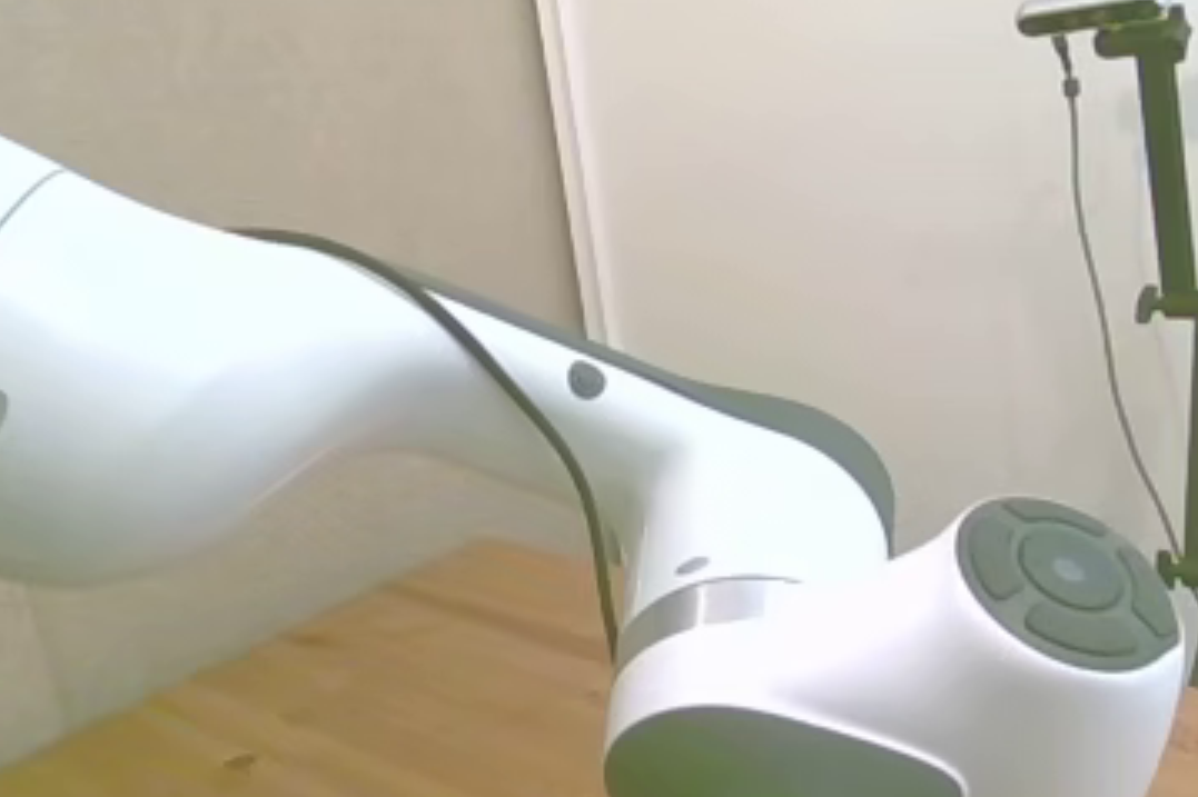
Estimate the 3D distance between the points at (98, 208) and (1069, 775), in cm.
31.1
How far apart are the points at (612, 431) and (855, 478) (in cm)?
9.0
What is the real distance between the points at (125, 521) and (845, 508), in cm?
23.3
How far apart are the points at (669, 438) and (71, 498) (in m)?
0.206
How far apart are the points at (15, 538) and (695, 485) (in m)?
0.217
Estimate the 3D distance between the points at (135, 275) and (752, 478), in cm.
21.1
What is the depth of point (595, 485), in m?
0.478
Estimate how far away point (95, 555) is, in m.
0.336
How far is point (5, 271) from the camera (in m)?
0.314
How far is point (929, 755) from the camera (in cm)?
38.2
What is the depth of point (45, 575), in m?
0.339
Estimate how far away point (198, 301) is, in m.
0.343
